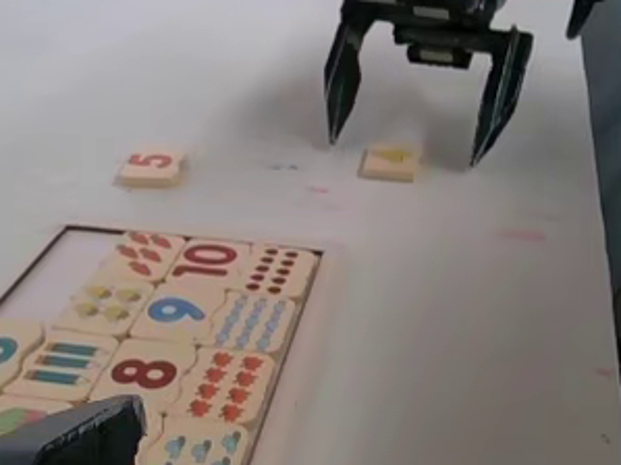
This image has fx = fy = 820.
- measured depth of the spot at pixel x=152, y=434: 24 cm
- the spot at pixel x=73, y=241 camera range: 35 cm
- dist the spot at pixel x=302, y=111 to the spot at pixel x=90, y=424: 42 cm
- the spot at pixel x=487, y=459 camera depth: 24 cm
- the spot at pixel x=7, y=162 range from camera: 42 cm
- camera depth of the spot at pixel x=451, y=194: 40 cm
- range to the spot at pixel x=302, y=111: 49 cm
- range to the spot at pixel x=90, y=424: 8 cm
